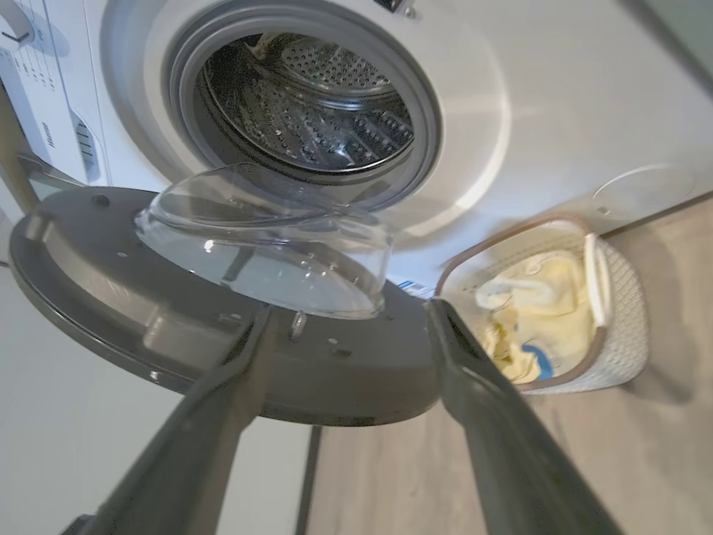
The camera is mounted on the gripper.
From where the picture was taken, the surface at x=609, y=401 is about 481 mm away.
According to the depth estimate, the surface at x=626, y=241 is 528 mm from the camera.
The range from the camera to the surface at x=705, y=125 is 335 mm.
